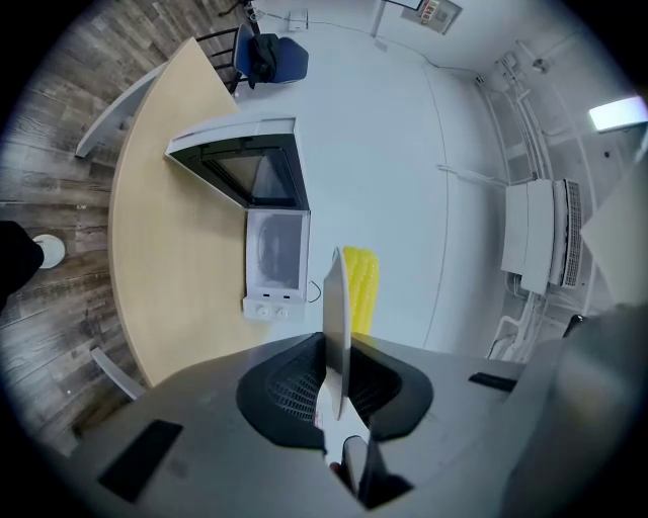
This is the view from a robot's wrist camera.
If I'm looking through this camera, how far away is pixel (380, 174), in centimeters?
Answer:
98.3 centimeters
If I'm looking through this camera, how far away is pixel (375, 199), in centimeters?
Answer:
100.7 centimeters
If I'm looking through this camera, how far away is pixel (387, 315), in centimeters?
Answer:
113.1 centimeters
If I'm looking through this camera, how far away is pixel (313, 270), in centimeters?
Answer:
105.3 centimeters
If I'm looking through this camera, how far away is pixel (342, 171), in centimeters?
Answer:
96.9 centimeters
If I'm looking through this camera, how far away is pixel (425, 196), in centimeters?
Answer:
102.1 centimeters
